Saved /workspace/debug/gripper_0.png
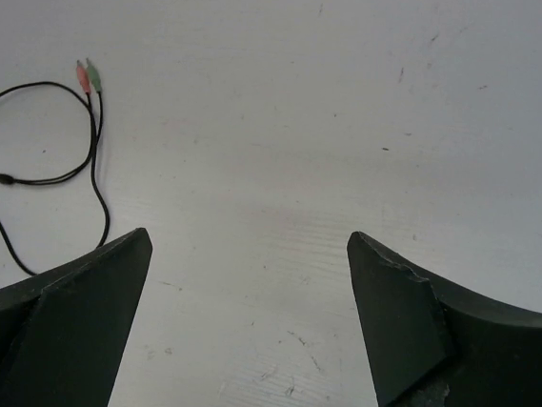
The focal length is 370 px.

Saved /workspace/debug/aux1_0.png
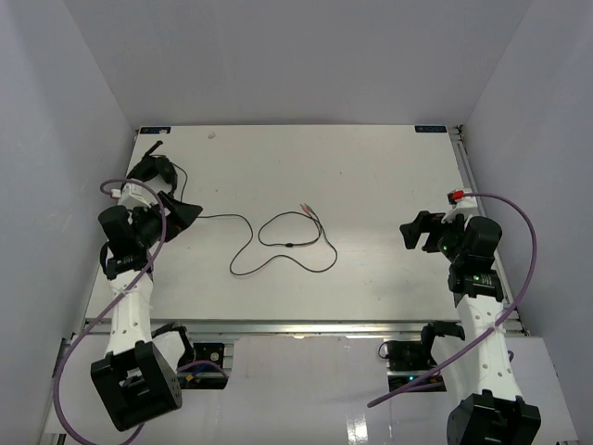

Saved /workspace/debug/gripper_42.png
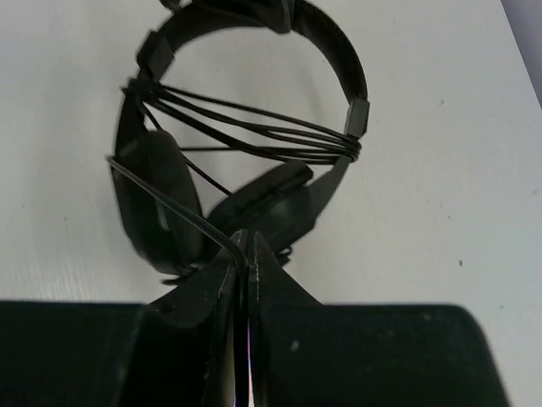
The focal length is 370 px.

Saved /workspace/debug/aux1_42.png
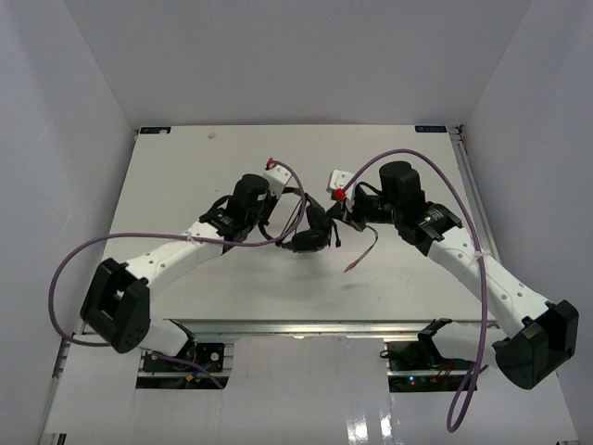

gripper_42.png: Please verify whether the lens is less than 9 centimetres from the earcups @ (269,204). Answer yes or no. No
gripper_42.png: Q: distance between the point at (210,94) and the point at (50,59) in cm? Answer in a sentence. The point at (210,94) and the point at (50,59) are 16.2 centimetres apart.
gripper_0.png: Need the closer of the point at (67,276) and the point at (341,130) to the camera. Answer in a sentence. From the camera's viewpoint, the closer of the point at (67,276) and the point at (341,130) is the point at (67,276).
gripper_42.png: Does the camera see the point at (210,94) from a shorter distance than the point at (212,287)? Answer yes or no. No
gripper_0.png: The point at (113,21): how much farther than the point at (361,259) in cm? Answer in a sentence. The difference in camera distance, the point at (113,21) minus the point at (361,259), is 26.7 centimetres.
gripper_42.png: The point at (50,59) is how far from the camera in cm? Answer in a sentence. The point at (50,59) has a depth from the camera of 36.7 centimetres.
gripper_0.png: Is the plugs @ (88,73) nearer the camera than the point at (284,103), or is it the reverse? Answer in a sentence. When the plugs @ (88,73) and the point at (284,103) are compared by distance to the camera, the closer is the point at (284,103).
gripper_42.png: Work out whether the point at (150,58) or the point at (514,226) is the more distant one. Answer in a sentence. In terms of distance to the camera, between the point at (150,58) and the point at (514,226) the larger belongs to the point at (514,226).
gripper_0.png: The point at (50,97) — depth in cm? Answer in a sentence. Seen from the camera, the point at (50,97) lies at a depth of 39.3 centimetres.
